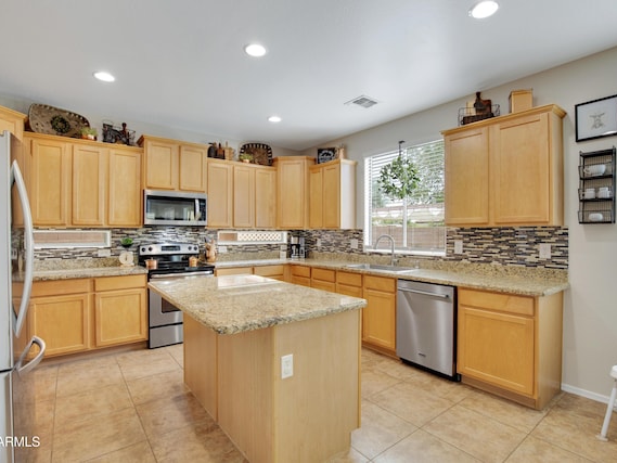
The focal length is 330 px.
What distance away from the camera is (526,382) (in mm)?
2456

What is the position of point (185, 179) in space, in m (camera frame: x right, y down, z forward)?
(-1.58, -0.67, 4.28)

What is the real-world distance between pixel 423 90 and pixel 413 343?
2477mm

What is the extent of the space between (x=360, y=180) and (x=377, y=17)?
265cm

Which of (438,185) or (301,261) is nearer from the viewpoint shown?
(438,185)

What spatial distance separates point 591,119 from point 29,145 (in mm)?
5148

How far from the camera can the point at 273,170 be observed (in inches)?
203

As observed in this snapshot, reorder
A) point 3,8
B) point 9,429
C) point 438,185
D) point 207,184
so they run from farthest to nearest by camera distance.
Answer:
point 207,184
point 438,185
point 3,8
point 9,429

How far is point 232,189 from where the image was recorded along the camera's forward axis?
4.77 metres

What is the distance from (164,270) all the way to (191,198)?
100cm

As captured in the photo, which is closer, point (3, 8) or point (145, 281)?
point (3, 8)

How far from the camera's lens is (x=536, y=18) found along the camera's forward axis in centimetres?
216

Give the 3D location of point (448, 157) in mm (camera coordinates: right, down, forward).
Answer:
(1391, -733, 3284)

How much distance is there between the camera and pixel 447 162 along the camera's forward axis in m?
3.29

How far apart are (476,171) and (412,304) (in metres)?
1.38

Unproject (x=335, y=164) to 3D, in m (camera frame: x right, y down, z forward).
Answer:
(0.38, -0.95, 4.68)

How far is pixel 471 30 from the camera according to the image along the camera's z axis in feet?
7.50

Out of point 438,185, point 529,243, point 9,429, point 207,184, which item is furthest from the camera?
point 207,184

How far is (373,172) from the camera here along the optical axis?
4.58m

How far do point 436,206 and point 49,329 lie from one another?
424cm

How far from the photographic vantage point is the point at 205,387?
8.00 ft

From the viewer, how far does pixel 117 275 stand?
3.60m
